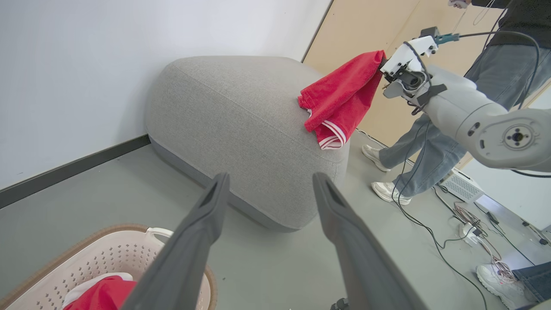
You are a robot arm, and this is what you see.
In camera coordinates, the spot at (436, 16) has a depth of 1413 millimeters.
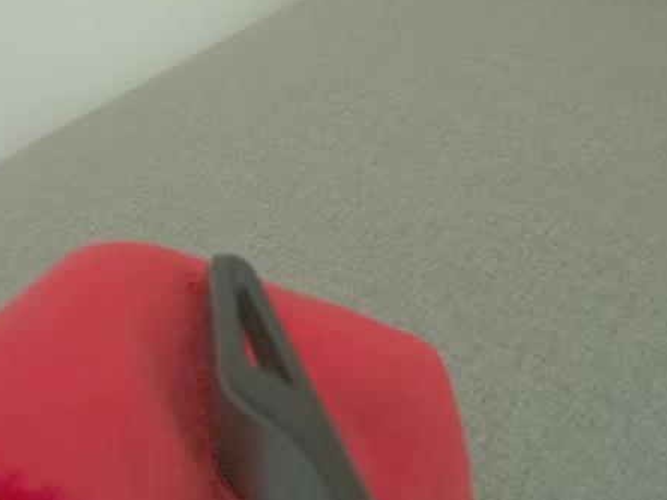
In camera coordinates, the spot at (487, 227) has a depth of 424 millimeters.
